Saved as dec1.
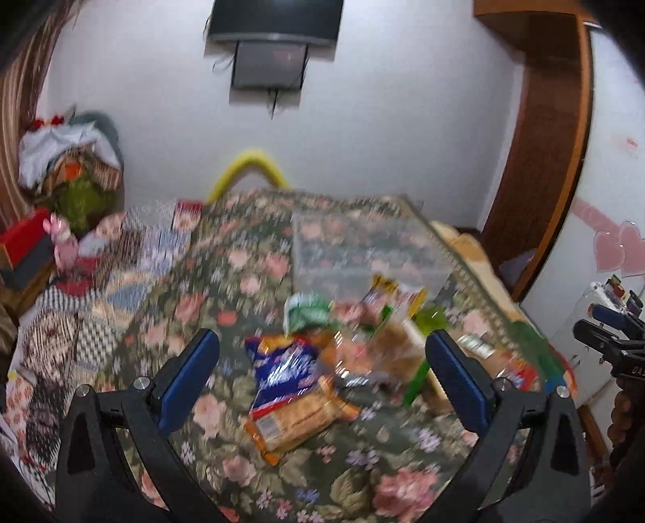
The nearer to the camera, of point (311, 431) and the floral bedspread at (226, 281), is point (311, 431).
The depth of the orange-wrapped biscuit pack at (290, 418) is 19.1 cm.
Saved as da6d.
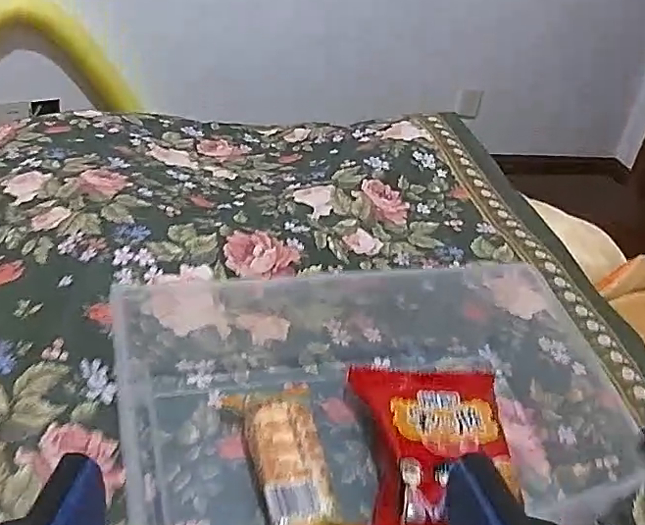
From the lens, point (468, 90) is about 173.9 cm away.
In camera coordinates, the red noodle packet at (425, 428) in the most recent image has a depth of 30.9 cm.
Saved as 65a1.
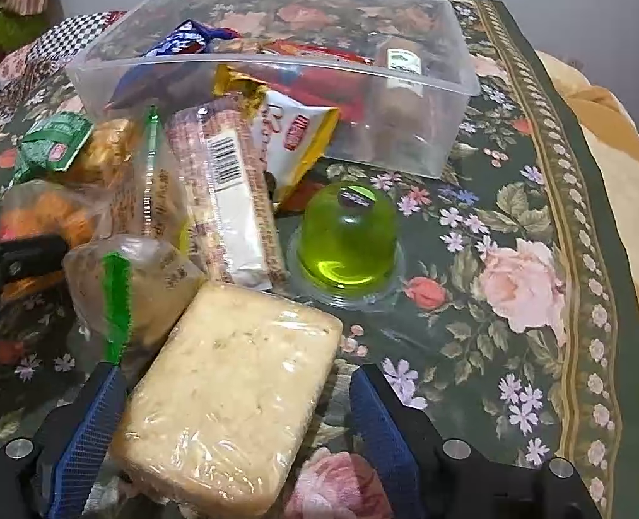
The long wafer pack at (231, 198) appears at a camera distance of 16.9 cm.
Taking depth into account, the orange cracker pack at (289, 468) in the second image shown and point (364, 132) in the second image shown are 48.7 cm apart.
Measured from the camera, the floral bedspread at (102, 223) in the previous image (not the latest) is 42.0 cm away.
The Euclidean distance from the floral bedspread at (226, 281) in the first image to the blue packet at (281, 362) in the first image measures 18.9 cm.
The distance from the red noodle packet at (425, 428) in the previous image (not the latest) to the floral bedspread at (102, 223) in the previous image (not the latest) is 27.0 cm.
